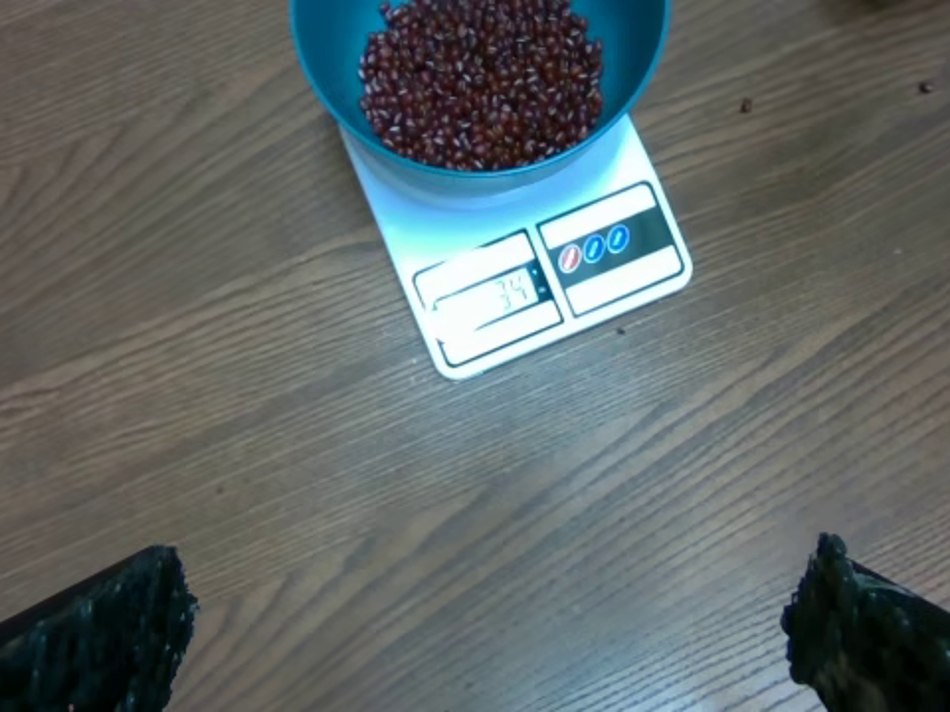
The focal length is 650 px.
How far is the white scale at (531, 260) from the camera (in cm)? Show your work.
Actual span ~ 15.4 cm
Edges: (392, 261), (648, 156)
Span in the image = sqrt((648 - 392)**2 + (261 - 156)**2) = 277 px
Distance = focal length * actual span / span in the image = 650 * 15.4 / 277 = 36.1 cm
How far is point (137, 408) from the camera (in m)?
0.361
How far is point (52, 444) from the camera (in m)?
0.359
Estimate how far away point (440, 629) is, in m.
0.347
